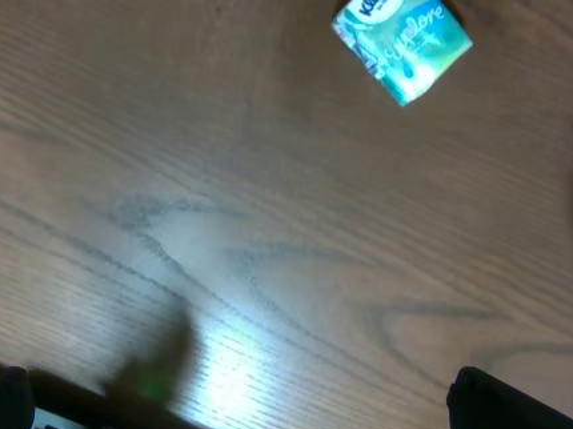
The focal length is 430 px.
### Vertical offset of the teal packet at pixel (407, 37) w.r.t. gripper axis, gripper frame.
Up: 6.8 cm

### Exercise: find the lateral displacement from the fingertips to the teal packet at pixel (407, 37).
Right: 10.7 cm

### How far should the end effector advance along its axis to be level with the teal packet at pixel (407, 37)?
22.6 cm

